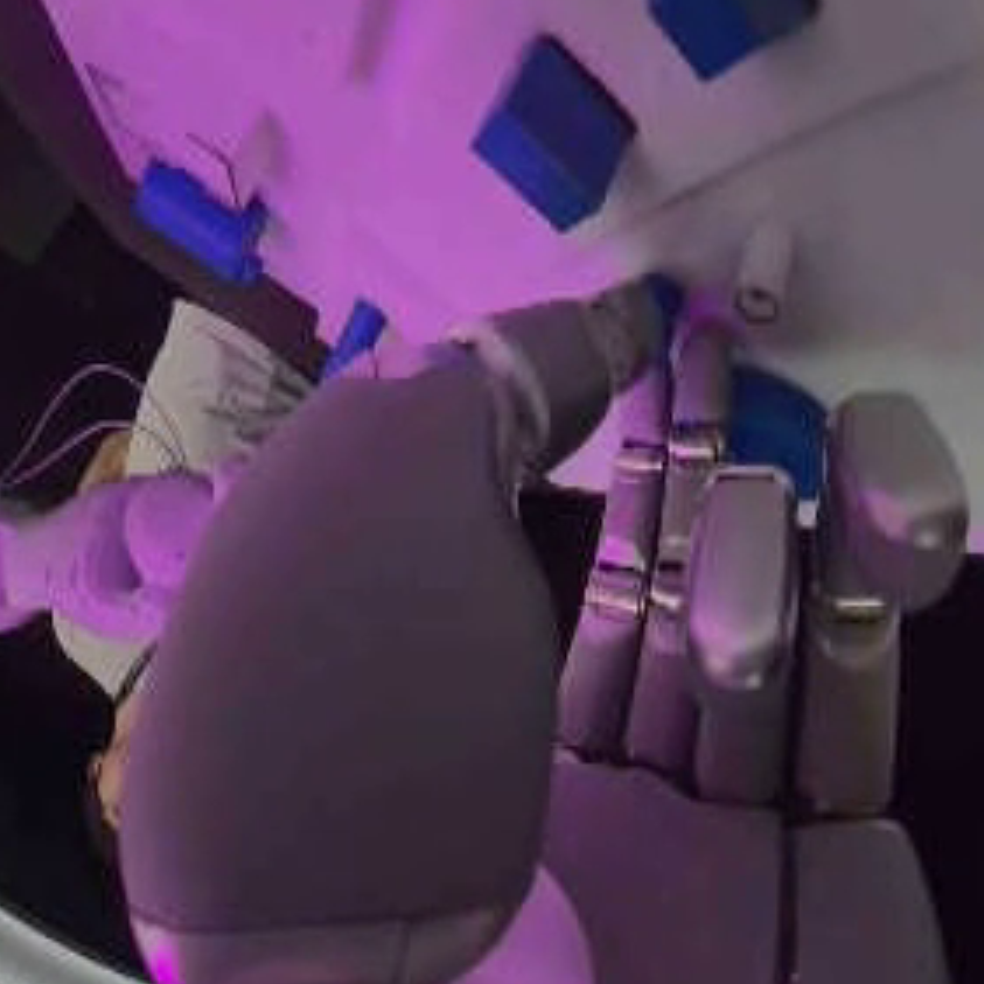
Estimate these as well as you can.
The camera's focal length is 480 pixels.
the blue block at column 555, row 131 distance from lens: 3 inches
